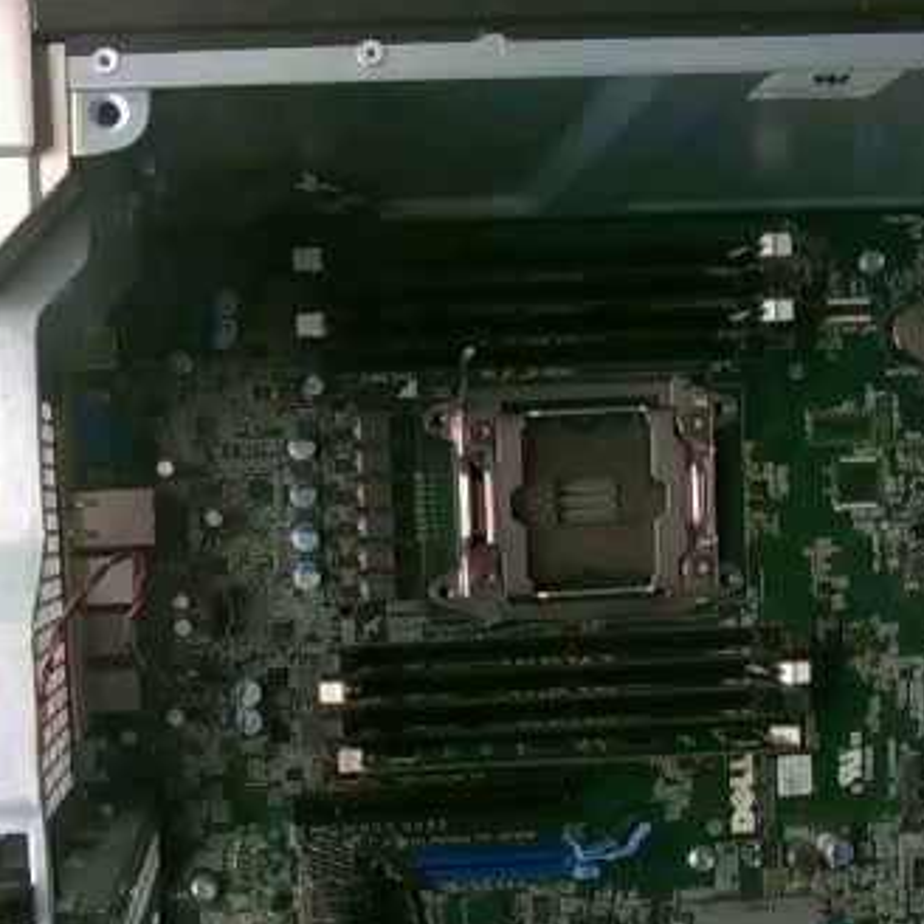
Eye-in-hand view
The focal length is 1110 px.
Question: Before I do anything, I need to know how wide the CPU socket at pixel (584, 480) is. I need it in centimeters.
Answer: Just about 8.4 cm.

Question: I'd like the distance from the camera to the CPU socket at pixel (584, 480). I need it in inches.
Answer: Roughly 14.2 in from the viewpoint.

